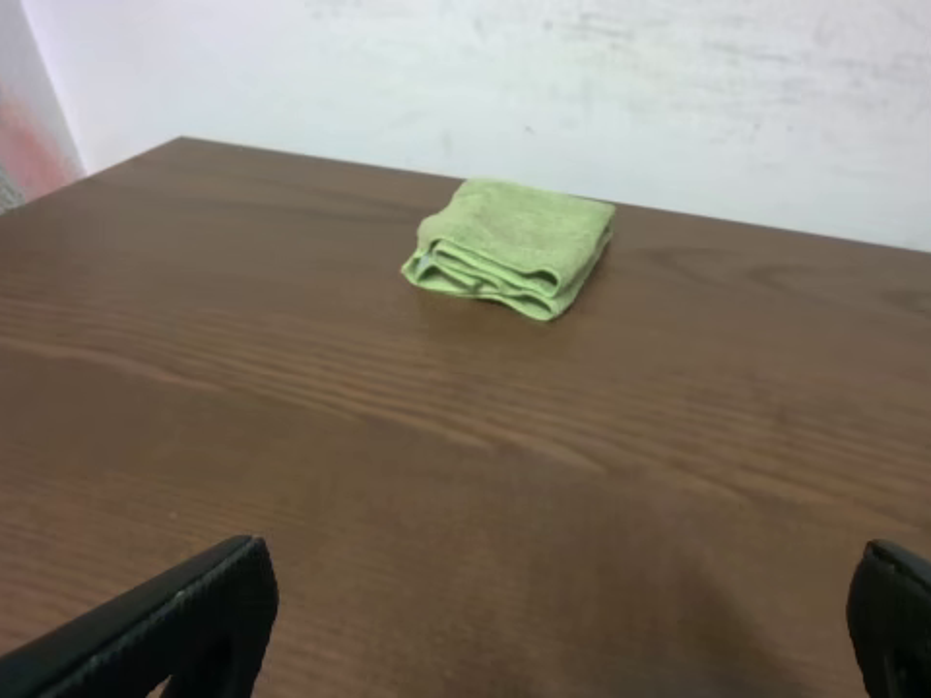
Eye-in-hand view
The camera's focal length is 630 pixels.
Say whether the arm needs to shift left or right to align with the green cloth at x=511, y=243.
left
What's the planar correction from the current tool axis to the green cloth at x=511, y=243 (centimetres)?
left by 3.5 centimetres; down by 6.1 centimetres
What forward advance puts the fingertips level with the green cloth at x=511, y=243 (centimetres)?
37.8 centimetres
